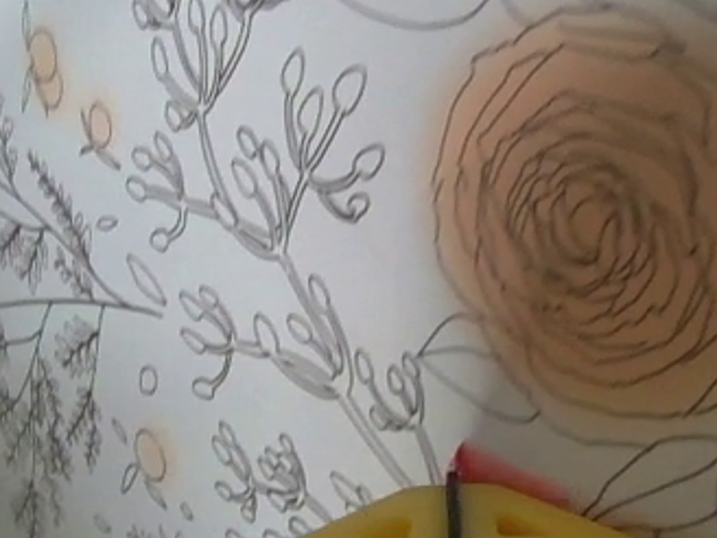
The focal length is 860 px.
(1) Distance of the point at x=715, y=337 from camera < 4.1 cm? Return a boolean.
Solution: false
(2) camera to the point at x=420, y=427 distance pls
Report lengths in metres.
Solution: 0.100 m.
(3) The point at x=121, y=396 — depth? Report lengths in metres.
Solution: It's roughly 0.151 m from the lens.
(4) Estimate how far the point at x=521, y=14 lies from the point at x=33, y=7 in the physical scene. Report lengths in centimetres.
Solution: 10.0 cm or so.
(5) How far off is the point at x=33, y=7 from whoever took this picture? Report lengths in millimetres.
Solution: 147 mm, roughly.
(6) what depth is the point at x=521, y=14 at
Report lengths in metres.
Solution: The camera is 0.078 m from the point at x=521, y=14.
